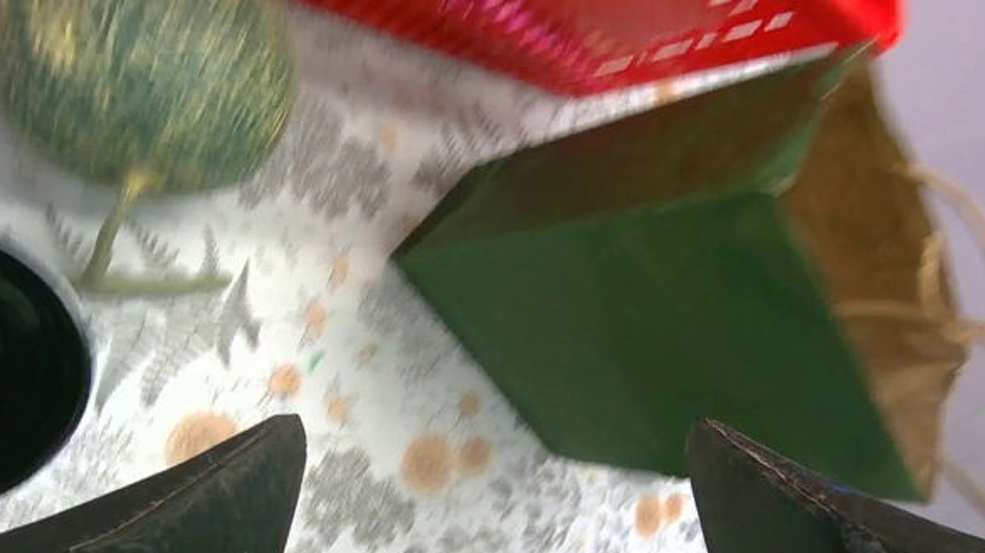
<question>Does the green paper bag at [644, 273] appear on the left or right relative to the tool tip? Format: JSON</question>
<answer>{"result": "right"}</answer>
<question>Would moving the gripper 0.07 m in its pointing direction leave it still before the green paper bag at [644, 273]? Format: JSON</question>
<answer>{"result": true}</answer>
